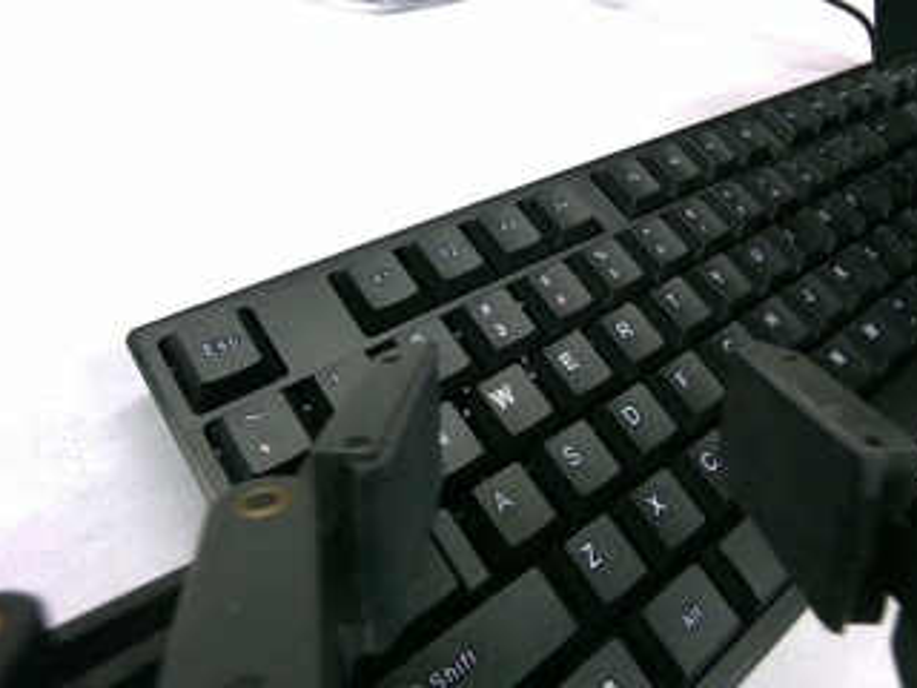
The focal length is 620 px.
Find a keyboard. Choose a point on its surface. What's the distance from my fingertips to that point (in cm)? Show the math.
Where the fingertips would meet: at (585, 385), depth ≈ 11.4 cm
Keyboard: at (818, 225), depth ≈ 20.1 cm
Forward = object depth - fingertip depth = 20.1 - 11.4 = 8.7 cm
Right of the fingertips ≈ 8.3 cm
Down from the fingertips ≈ -4.6 cm
Distance = √(forward² + right² + down²) = √(8.7² + 8.3² + (-4.6)²) = 12.9 cm
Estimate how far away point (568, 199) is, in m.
0.176
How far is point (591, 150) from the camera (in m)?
0.228
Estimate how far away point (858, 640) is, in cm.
15.0
